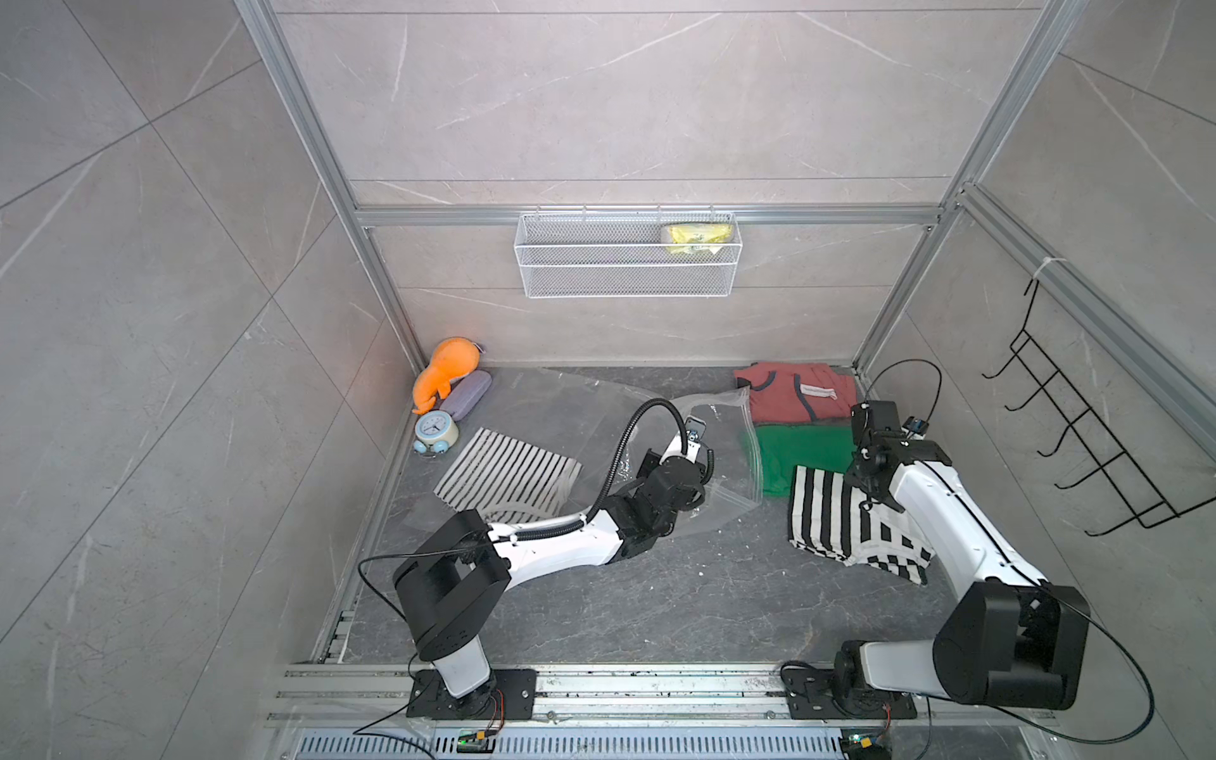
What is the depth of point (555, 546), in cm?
52.1
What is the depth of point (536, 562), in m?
0.494
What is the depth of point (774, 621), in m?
0.826
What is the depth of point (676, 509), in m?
0.642
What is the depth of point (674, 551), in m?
0.909
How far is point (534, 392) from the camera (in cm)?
117.7
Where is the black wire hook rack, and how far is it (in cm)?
(1106, 455), 65.9 cm
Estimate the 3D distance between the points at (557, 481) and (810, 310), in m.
0.746
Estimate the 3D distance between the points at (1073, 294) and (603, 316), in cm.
85.2
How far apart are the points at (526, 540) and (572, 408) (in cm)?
68.0
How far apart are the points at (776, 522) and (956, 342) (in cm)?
52.6
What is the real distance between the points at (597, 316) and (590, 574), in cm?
61.1
